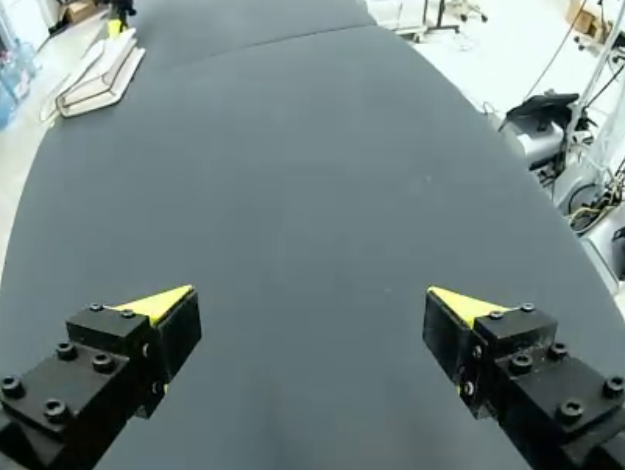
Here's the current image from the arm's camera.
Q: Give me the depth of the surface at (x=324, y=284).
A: Roughly 29.3 cm from the viewpoint.
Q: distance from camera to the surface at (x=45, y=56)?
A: 266.1 cm, roughly.
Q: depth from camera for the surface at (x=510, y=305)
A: Roughly 26.5 cm from the viewpoint.
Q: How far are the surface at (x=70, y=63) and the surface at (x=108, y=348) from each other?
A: Looks like 382.2 cm.
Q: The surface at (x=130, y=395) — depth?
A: Depth: 6.8 cm.
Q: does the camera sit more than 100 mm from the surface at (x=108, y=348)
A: No.
